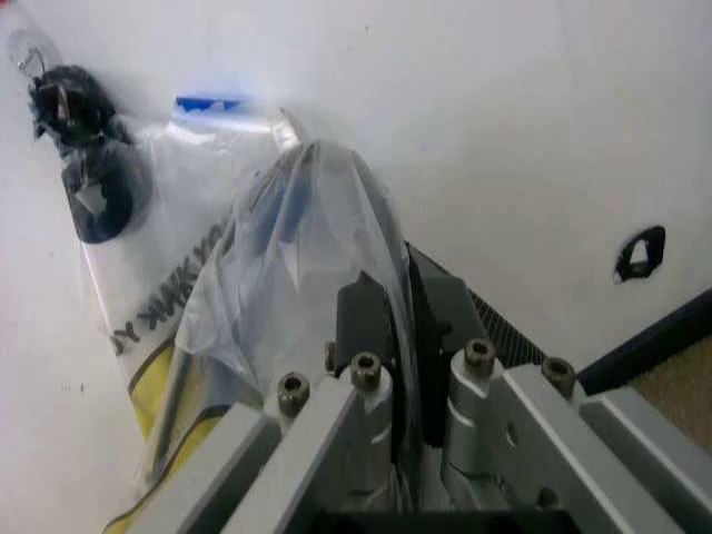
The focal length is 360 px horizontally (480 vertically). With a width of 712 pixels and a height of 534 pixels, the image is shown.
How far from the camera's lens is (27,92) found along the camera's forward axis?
12.63 inches

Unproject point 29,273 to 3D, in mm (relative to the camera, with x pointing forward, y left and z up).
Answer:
(392, 356, -5)

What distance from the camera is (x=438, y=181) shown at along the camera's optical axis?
371 mm

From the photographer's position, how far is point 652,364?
0.48 metres

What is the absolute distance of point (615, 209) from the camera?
395mm

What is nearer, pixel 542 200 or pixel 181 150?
pixel 181 150

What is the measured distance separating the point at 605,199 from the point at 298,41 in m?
0.34

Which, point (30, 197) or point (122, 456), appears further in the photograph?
point (122, 456)

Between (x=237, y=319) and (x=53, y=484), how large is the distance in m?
0.54

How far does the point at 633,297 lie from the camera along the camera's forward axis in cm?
44.4

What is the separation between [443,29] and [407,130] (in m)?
0.07

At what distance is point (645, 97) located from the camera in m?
0.35

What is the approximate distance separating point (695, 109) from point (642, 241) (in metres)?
0.11

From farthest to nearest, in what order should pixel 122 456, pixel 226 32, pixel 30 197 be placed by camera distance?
pixel 122 456
pixel 30 197
pixel 226 32

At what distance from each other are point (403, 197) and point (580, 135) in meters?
0.18

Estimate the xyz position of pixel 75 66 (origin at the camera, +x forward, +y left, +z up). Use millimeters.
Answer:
(312, 243, 132)

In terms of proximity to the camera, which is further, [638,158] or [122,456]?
[122,456]

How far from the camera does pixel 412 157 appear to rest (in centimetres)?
36.0

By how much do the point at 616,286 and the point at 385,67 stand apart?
34.9 cm

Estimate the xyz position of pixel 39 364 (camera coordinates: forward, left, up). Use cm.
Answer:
(44.1, 38.9, -9.0)

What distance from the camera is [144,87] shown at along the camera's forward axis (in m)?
0.32

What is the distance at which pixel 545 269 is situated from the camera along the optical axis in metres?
0.42

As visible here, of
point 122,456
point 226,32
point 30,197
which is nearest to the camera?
point 226,32
